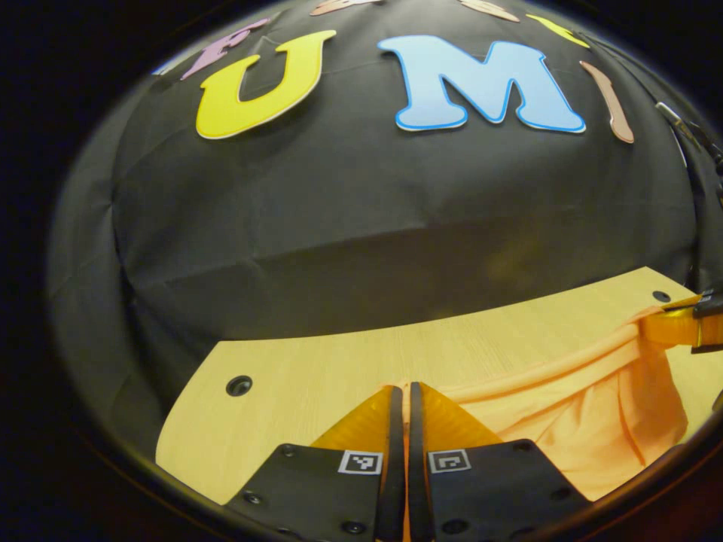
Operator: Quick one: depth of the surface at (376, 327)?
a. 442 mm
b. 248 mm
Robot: a
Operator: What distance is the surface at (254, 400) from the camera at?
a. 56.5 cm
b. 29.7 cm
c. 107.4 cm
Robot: b
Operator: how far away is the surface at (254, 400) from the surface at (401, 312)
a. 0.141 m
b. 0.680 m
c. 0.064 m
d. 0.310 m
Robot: d
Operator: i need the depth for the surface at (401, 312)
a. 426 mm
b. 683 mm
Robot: a
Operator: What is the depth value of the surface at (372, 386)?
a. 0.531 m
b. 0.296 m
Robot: b
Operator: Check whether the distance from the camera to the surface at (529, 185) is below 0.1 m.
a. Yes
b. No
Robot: b
